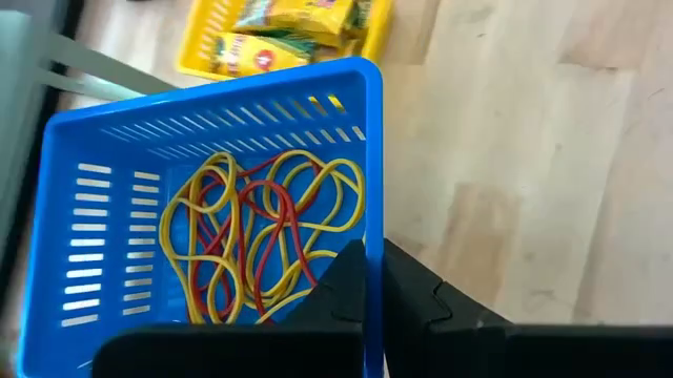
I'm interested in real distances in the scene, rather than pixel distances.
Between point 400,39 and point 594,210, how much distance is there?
0.18 m

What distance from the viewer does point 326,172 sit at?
0.16 m

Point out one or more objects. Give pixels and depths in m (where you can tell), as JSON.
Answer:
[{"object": "blue basket", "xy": [200, 189], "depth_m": 0.181}, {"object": "rubber bands", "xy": [267, 236]}]

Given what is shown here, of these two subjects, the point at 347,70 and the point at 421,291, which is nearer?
the point at 421,291

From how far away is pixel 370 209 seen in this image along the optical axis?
3.82 inches

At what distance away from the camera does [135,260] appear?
0.599 feet

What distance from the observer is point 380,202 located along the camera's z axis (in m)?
0.10

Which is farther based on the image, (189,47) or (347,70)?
(189,47)

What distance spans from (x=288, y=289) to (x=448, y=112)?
0.555 ft

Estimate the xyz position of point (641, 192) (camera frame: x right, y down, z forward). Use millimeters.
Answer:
(184, 0, 204)

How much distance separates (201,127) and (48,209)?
7.8 centimetres

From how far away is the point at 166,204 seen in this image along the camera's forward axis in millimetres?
196

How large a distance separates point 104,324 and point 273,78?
0.491ft

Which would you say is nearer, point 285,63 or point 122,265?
point 122,265

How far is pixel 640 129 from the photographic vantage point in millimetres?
207

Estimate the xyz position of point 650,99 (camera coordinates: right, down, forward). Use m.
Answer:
(0.191, -0.057, 0.207)

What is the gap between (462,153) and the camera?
24.0cm

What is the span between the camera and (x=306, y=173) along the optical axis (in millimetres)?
168
